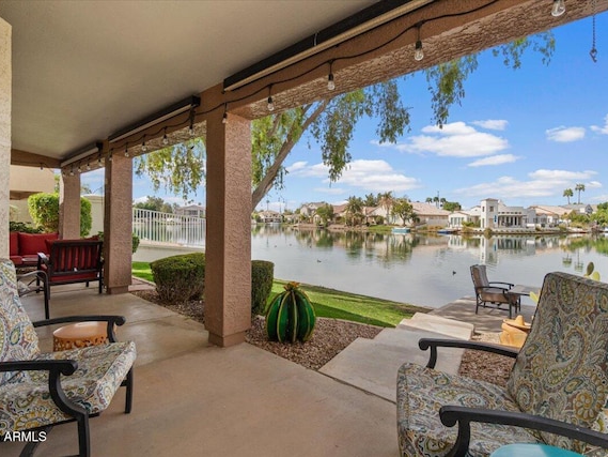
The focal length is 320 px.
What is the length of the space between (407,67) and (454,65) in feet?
7.86

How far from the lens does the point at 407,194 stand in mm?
36638

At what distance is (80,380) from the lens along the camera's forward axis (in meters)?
1.75

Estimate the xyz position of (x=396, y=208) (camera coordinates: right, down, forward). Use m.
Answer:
(10.04, -2.20, 33.84)

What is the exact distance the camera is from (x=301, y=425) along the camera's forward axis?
82.9 inches

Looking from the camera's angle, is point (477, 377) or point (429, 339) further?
point (477, 377)

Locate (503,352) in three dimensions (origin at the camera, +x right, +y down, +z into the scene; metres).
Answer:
(1.23, 0.76, 1.92)

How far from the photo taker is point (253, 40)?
8.87 ft

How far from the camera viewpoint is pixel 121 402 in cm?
237

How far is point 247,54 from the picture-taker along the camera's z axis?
294 centimetres

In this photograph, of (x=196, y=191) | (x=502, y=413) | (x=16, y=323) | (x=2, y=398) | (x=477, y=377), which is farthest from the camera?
(x=196, y=191)

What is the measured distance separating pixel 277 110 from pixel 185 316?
10.2 ft

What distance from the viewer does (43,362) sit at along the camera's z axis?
1557 mm

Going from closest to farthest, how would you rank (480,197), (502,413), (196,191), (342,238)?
(502,413)
(196,191)
(480,197)
(342,238)

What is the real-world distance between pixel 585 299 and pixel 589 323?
5.1 inches

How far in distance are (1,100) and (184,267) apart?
3.22 m

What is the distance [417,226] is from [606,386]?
110ft

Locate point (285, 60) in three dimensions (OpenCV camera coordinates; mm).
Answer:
(-158, -1482, 2795)

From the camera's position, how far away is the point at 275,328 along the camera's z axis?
358 centimetres

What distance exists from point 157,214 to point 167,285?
5.36 m

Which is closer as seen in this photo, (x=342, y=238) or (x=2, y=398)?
(x=2, y=398)

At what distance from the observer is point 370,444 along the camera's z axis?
1.93 metres
